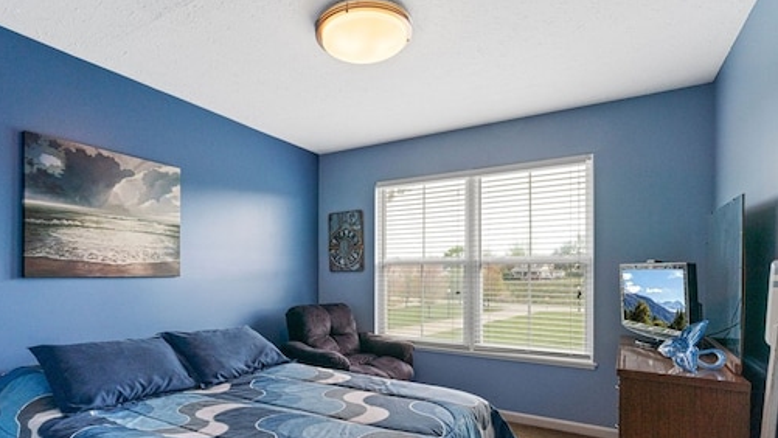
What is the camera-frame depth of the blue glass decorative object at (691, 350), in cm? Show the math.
Edge pixels: (657, 350), (708, 322)
Real span parallel to the image plane ≈ 27.9 cm
Span in the image = √((708 - 657)² + (350 - 322)²) = 58 px
Focal length ≈ 440 px
Distance = focal length · real span / span in the image = 440 · 27.9 / 58 = 211.7 cm
